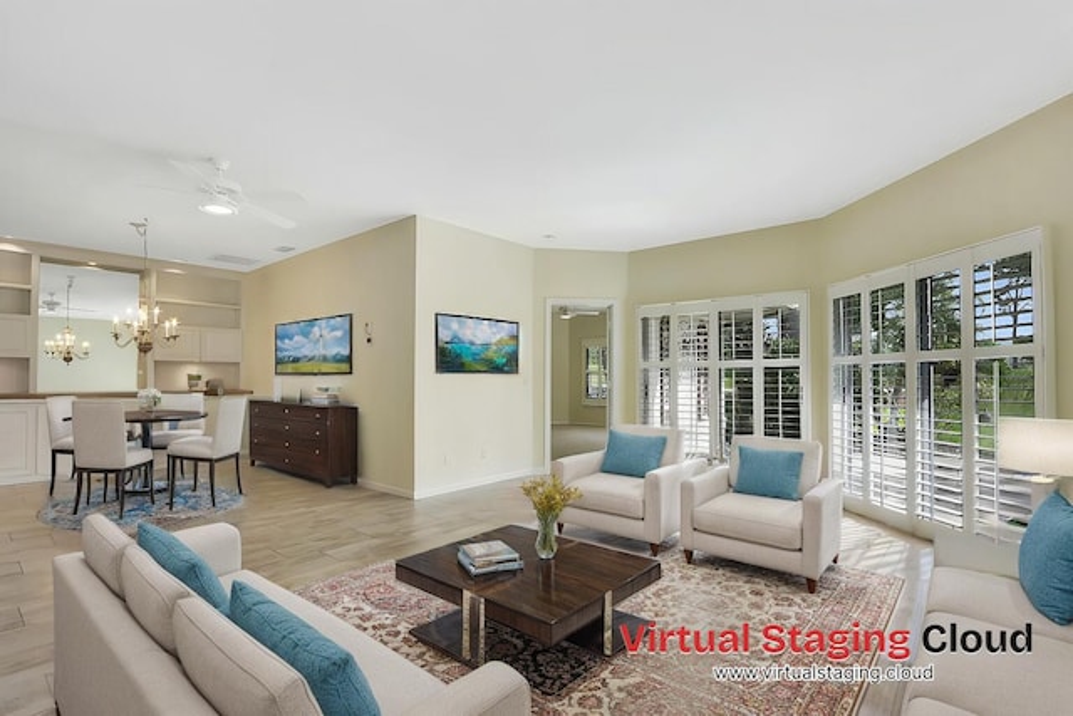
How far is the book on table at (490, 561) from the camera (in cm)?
257.8
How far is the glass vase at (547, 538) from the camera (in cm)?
275.0
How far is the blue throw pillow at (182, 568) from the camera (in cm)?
158.0
